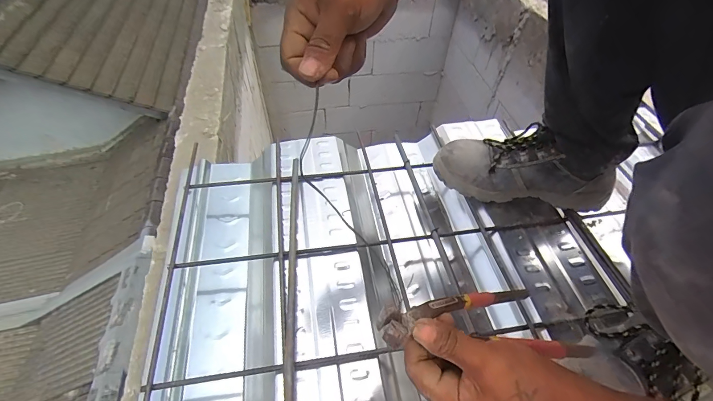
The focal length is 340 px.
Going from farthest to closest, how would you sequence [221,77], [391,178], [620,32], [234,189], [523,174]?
[221,77], [391,178], [234,189], [523,174], [620,32]

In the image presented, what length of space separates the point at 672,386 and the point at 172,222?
2.301 ft

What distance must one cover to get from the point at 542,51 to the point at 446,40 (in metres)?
0.820

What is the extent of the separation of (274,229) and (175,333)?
187 mm

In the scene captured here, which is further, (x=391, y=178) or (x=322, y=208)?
(x=391, y=178)

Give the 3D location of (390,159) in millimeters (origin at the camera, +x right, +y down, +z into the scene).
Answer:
(68, -82, 693)

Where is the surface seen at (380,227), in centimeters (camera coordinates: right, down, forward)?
(4.0, 4.5, 57.9)

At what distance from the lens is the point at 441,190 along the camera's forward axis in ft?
2.251

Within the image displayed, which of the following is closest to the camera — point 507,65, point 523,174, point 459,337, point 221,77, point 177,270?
point 459,337

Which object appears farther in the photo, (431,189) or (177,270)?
(431,189)

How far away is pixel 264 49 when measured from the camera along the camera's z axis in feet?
6.526

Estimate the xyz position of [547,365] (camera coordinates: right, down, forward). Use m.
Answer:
(0.126, 0.109, 0.226)

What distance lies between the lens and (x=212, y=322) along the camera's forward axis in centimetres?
46.7

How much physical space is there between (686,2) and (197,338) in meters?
0.668

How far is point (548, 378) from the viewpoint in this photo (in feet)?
0.732

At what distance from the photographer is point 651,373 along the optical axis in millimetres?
341

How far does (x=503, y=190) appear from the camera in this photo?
54.2cm

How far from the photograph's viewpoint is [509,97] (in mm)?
1466

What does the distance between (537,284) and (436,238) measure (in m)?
0.151

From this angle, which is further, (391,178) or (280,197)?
(391,178)

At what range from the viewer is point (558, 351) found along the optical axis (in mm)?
301

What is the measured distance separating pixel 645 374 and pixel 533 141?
308mm

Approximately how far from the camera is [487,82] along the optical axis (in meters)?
1.607
